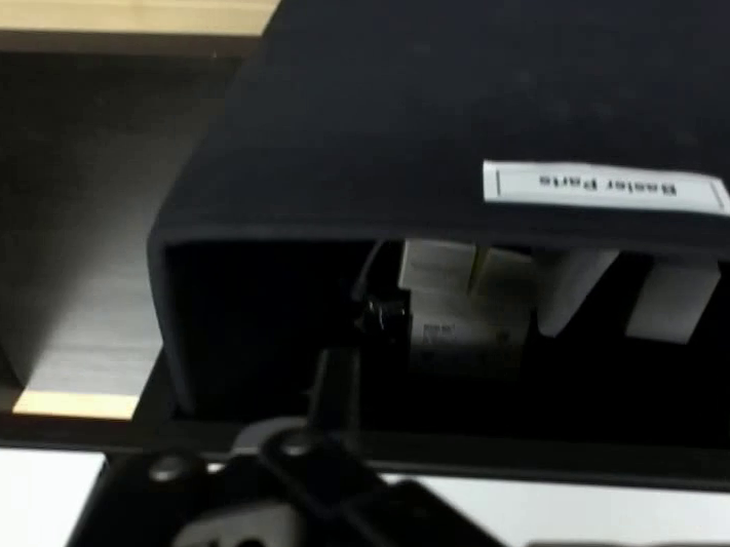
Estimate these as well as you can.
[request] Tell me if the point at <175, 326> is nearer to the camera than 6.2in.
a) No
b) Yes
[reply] a
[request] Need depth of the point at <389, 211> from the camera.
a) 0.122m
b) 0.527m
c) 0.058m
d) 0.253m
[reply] d
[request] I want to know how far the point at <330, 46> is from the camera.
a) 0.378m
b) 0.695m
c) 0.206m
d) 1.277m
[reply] a
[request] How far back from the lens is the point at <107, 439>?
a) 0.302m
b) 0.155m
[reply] a
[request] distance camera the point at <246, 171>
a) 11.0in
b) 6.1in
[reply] a
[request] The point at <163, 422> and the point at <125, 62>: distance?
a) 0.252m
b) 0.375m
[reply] b
